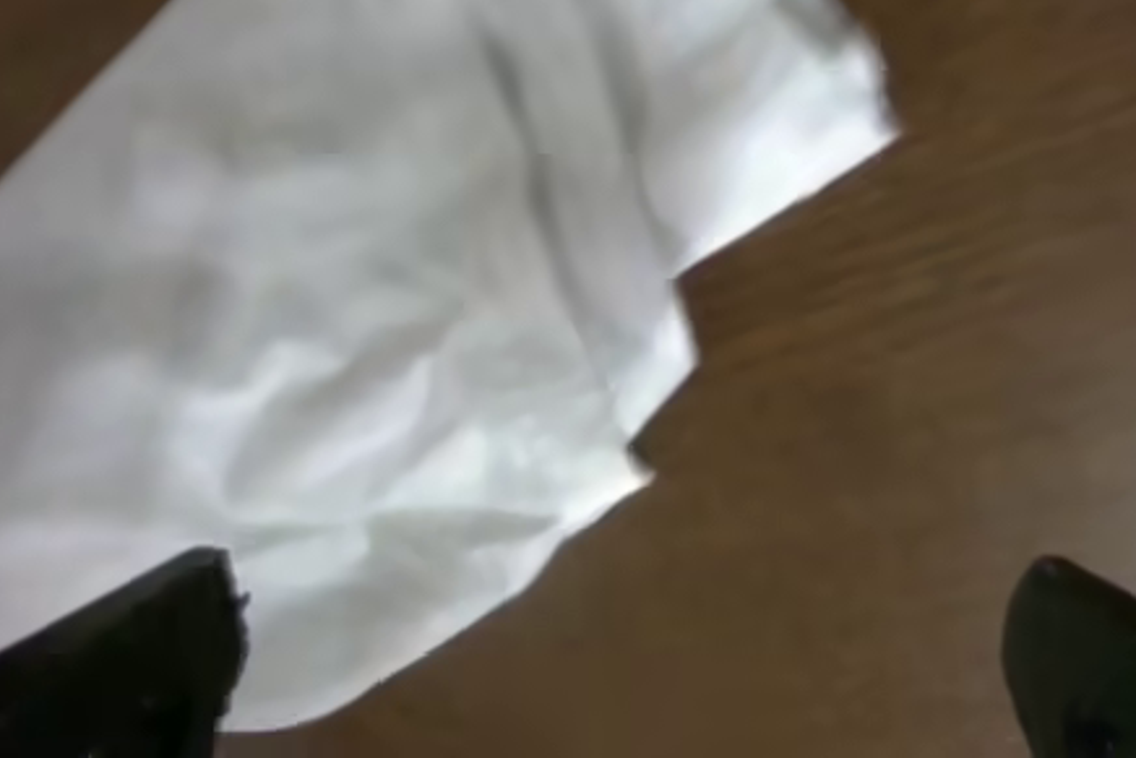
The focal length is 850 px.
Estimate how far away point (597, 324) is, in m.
0.189
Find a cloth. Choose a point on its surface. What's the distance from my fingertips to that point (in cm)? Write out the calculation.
Where the fingertips would meet: pixel (621, 596), depth ~ 9.5 cm
Cloth: pixel (298, 342), depth ~ 20.1 cm
Ahead = object depth - fingertip depth = 20.1 - 9.5 = 10.6 cm
Right of the fingertips ~ -7.7 cm
Down from the fingertips ~ -2.1 cm
Total distance = sqrt(ahead**2 + right**2 + down**2) = sqrt(10.6**2 + (-7.7)**2 + (-2.1)**2) = 13.3 cm
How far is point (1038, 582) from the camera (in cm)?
8.9
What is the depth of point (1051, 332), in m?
0.171
